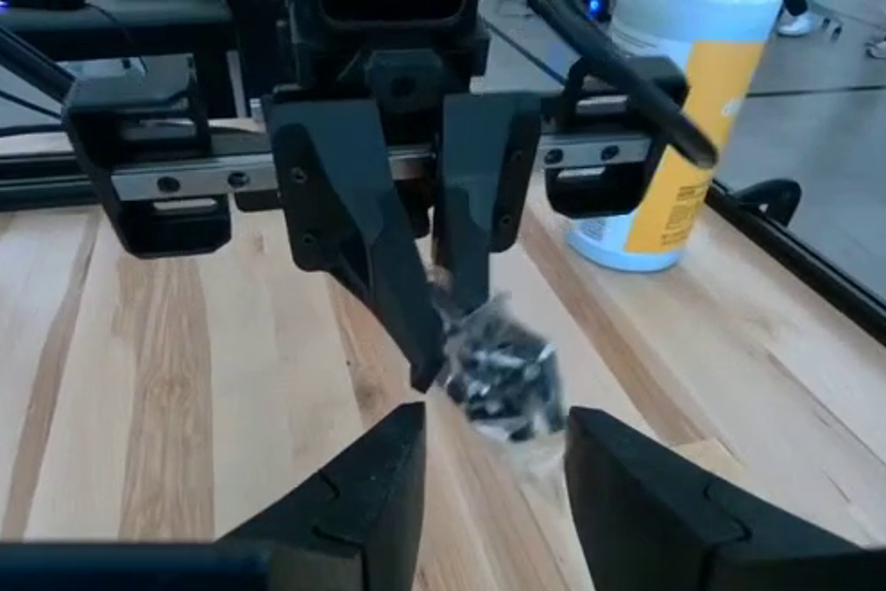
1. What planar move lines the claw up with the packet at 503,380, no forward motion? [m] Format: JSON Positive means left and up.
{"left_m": -0.003, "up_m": 0.000}
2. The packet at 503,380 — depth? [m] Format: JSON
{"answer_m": 0.127}
